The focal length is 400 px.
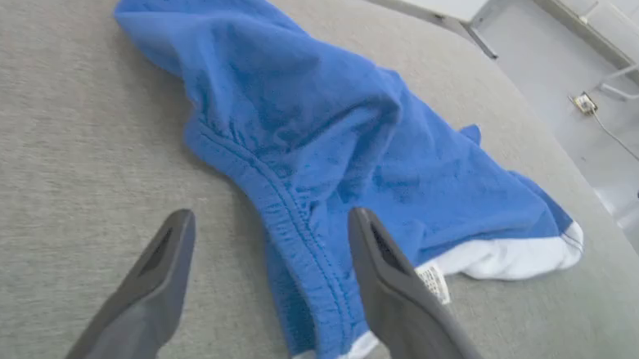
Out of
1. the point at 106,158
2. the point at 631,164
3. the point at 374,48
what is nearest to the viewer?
the point at 106,158

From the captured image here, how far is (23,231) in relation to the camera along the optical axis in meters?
0.136

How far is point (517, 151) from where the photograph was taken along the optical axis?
0.433m

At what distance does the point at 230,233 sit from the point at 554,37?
9.516 feet

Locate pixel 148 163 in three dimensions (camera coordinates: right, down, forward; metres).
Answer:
(-0.082, -0.008, 0.183)

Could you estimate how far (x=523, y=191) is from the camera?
0.307 m

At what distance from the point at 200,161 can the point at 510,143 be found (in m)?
0.342

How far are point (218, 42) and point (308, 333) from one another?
5.34 inches

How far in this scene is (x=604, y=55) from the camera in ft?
9.536

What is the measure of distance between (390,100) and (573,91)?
2.301 meters

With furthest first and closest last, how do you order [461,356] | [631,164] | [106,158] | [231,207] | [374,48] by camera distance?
1. [631,164]
2. [374,48]
3. [231,207]
4. [106,158]
5. [461,356]

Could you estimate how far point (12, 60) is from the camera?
0.572 ft

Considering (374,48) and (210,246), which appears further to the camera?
(374,48)

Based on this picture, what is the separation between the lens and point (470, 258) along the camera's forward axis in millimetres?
262

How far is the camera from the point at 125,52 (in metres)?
0.216

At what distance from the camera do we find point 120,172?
17.3 centimetres

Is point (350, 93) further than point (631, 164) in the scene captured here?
No

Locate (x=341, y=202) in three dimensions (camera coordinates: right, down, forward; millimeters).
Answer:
(10, 11, 207)

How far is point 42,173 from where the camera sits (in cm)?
15.2

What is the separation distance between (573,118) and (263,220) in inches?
80.85

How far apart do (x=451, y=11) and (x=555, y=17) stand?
1771mm

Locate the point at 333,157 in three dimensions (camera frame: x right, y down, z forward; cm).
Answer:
(0.5, -1.0, 19.1)
